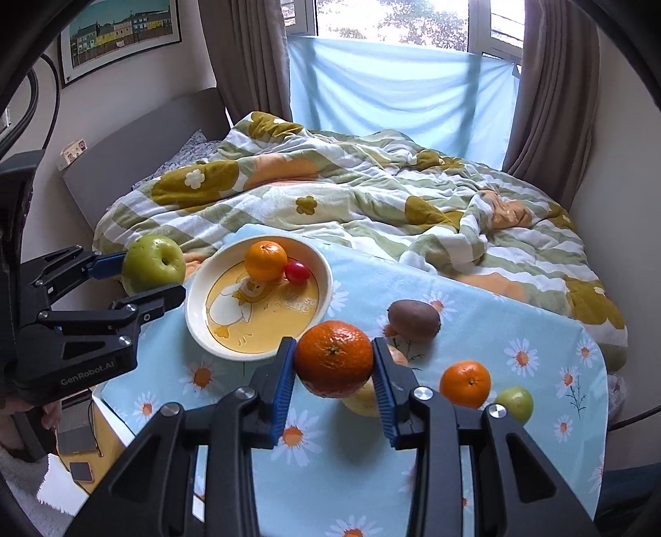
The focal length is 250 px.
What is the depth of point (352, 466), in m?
0.204
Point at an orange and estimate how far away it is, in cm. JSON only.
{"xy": [265, 261], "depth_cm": 32.2}
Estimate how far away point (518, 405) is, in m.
0.183
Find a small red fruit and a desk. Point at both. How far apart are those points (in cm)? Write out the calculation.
Small red fruit: at (298, 273), depth ≈ 33.2 cm
Desk: at (475, 298), depth ≈ 32.7 cm
Offset in the image plane ≈ 25.6 cm
Depth offset = 33.2 - 32.7 = 0.5 cm
Straight-line distance = √(offset in the image plane² + depth offset²) = √(25.6² + 0.5²) = 25.6 cm
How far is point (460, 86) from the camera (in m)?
0.924
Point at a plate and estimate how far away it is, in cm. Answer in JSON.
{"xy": [194, 314], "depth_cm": 30.2}
